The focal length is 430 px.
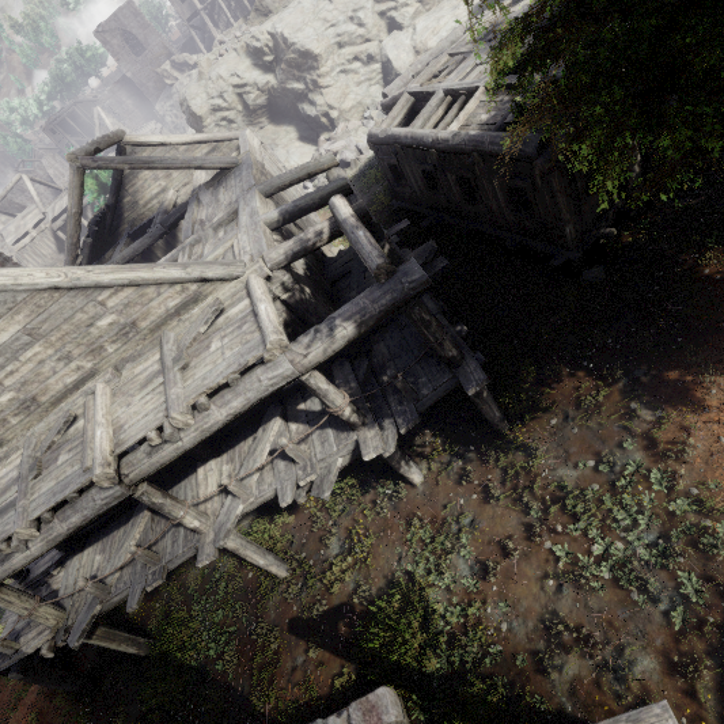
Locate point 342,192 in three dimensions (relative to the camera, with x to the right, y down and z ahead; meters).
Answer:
(-0.44, -4.16, 11.00)

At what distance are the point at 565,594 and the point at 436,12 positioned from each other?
28736 mm

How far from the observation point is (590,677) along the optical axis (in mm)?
6656

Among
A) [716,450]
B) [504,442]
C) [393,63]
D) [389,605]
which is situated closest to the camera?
[716,450]

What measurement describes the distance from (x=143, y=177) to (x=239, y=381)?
16599mm

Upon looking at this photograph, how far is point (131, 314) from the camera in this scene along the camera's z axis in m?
9.30

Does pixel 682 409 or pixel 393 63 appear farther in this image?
pixel 393 63

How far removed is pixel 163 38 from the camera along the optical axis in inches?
2316

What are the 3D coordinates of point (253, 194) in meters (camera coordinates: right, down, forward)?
(-2.96, -4.56, 12.41)

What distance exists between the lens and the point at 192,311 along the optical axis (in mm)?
9486

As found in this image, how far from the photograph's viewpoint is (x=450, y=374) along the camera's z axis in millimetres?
8810

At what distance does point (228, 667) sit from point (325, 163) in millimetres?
13519

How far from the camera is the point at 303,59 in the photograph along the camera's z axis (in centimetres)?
2476

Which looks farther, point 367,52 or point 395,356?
point 367,52

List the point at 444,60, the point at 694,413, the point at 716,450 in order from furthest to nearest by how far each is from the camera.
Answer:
the point at 444,60 > the point at 694,413 > the point at 716,450

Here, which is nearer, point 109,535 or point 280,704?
point 280,704

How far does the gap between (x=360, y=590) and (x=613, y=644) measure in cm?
514

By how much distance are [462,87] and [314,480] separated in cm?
1278

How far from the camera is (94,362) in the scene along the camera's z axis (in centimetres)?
977

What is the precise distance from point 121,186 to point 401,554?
19.9 metres

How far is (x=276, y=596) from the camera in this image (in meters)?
11.1

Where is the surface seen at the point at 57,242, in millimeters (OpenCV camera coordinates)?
(-27647, -10741, 41843)

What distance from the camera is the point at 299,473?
930 centimetres
